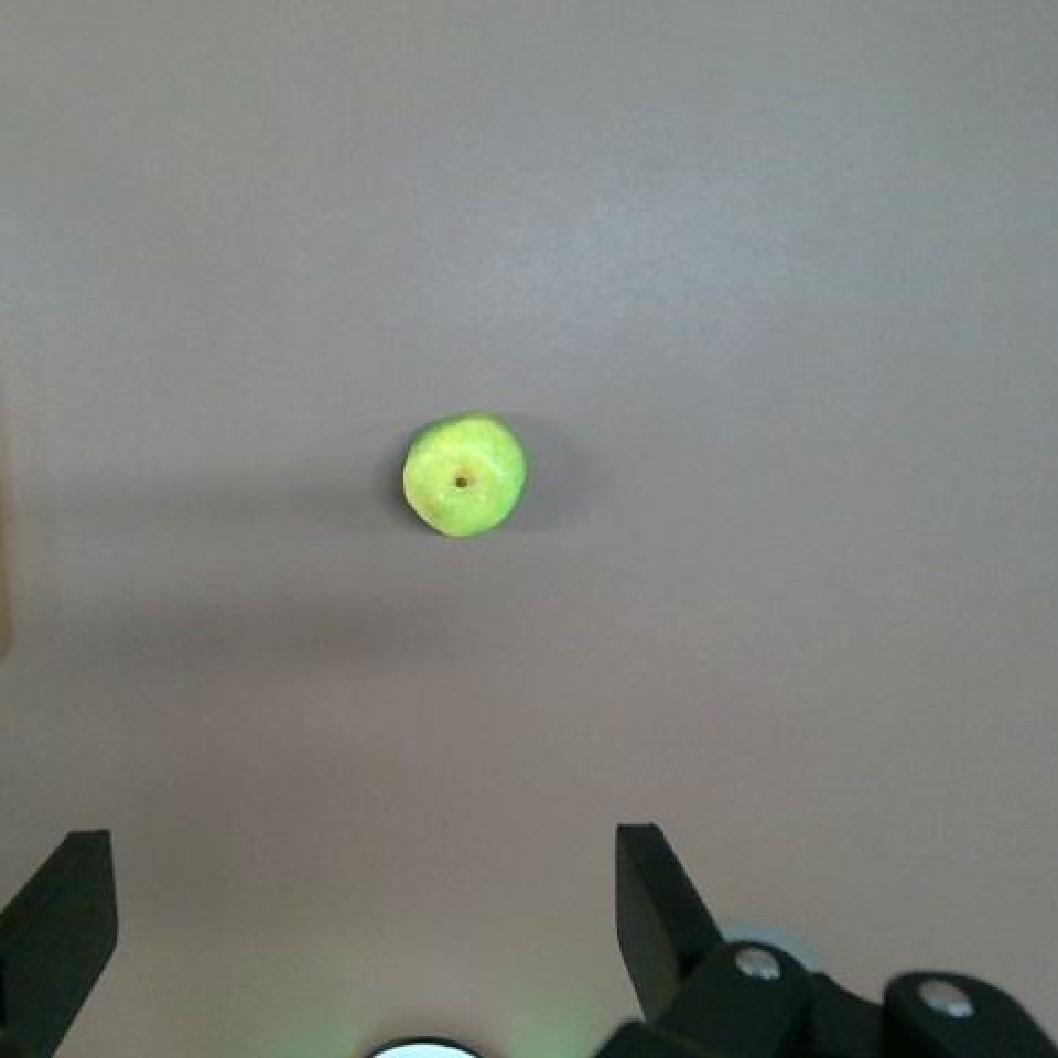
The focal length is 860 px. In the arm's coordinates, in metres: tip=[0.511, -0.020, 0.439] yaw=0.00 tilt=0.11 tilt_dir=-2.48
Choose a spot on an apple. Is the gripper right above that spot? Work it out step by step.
Apple: at (463, 474)
Where the gripper would land: (452, 517)
Offset right in the image ≈ 0.007 m
Offset up in the image ≈ 0.027 m
Image right, in the arm's axes = (cos(yaw), sin(yaw)) = (cos(0.00), sin(0.00)) = (1.000, 0.000)
Image up, in the arm's axes = (-sin(yaw), cos(yaw)) = (0.000, 1.000)
Move = offset right × image right + offset up × image up = 0.007 × (1.000, 0.000) + 0.027 × (0.000, 1.000) = (0.007, 0.027) m
New position = tip + move = (0.511, -0.020) + (0.007, 0.027) = (0.518, 0.007) m
Length of the move = √(0.007² + 0.027²) = 0.028 m
Lined up (within 0.02 m)? 0.028 ≥ 0.02, so no
